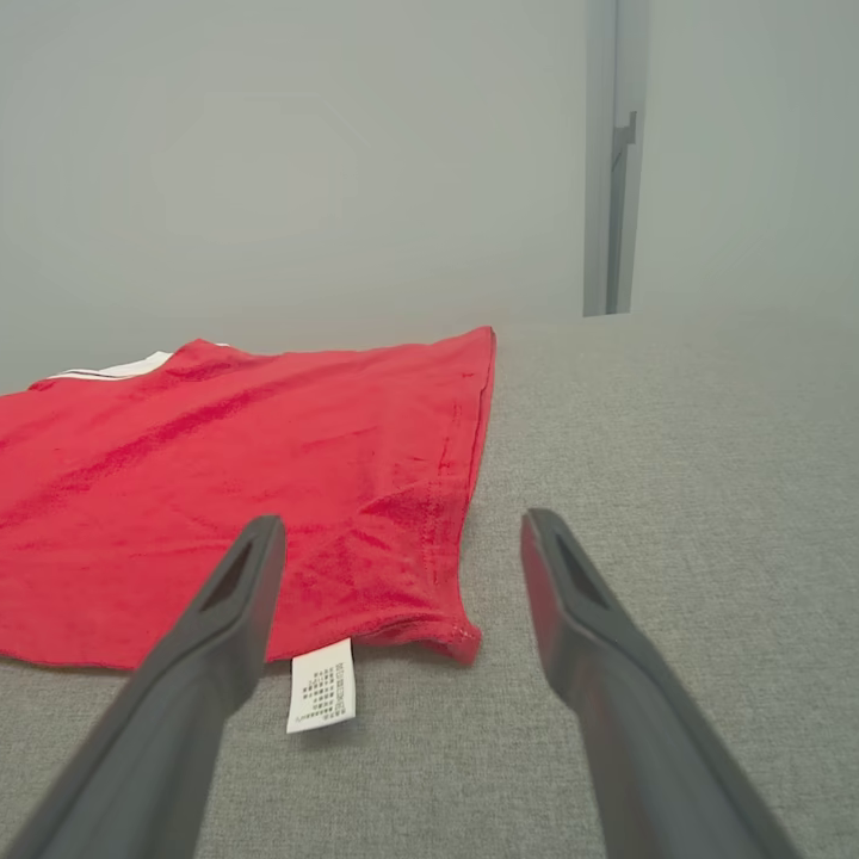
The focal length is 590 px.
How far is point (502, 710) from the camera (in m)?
0.214
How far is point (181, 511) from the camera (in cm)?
31.8
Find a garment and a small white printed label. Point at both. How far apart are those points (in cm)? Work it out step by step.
Garment: pixel (26, 544), depth ≈ 31.0 cm
Small white printed label: pixel (323, 705), depth ≈ 20.8 cm
Offset in the image plane ≈ 17.6 cm
Depth offset = 31.0 - 20.8 = 10.2 cm
Distance = sqrt(offset in the image plane^2 + depth offset^2) = sqrt(17.6^2 + 10.2^2) = 20.3 cm
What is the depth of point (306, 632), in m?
0.232
